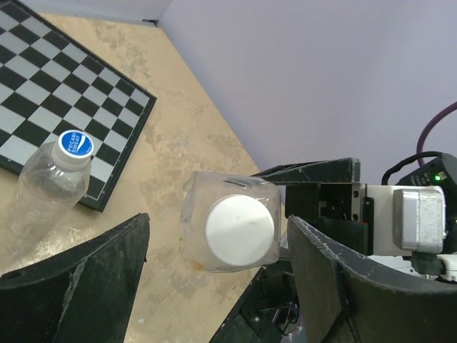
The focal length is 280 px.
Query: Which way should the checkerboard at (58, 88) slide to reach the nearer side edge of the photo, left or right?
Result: Left.
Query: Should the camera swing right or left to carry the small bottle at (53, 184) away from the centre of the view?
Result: Right.
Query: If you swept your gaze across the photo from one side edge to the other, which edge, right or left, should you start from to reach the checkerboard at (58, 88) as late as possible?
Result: Right.
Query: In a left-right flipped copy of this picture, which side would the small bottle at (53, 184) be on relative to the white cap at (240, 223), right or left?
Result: Right.
